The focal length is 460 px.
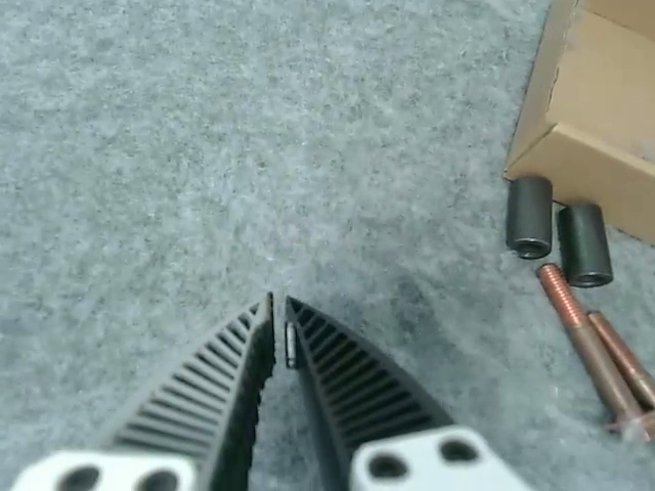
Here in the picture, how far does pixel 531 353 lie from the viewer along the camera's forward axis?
188mm

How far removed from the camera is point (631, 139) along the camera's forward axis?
0.805 ft

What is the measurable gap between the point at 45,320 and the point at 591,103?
28.1cm

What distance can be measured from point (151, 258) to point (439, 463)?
142 mm

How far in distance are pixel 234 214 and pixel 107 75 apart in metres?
0.094

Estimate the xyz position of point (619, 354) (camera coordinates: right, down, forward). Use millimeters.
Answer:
(115, 41, 182)

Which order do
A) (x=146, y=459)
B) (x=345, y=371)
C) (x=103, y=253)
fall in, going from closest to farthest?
(x=146, y=459) → (x=345, y=371) → (x=103, y=253)

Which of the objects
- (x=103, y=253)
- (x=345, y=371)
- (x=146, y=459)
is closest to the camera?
(x=146, y=459)

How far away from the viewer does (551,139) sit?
7.49 inches

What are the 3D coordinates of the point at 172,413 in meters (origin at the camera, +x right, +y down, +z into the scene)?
(-0.028, 0.031, 0.086)

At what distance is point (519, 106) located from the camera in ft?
0.797

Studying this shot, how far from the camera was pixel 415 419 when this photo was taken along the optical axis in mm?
84

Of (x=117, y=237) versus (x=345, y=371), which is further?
(x=117, y=237)

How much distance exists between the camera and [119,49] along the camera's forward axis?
22.3 centimetres

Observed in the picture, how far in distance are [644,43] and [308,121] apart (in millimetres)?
219

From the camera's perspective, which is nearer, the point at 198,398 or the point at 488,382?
the point at 198,398

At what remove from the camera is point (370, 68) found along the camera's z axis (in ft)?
0.786

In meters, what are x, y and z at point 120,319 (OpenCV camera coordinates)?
(-0.076, 0.026, 0.172)

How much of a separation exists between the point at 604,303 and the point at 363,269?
0.105 m

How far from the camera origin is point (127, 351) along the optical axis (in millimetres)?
168

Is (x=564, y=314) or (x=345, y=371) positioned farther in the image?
(x=564, y=314)

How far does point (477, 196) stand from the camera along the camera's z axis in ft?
0.707

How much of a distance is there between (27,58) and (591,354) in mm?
278
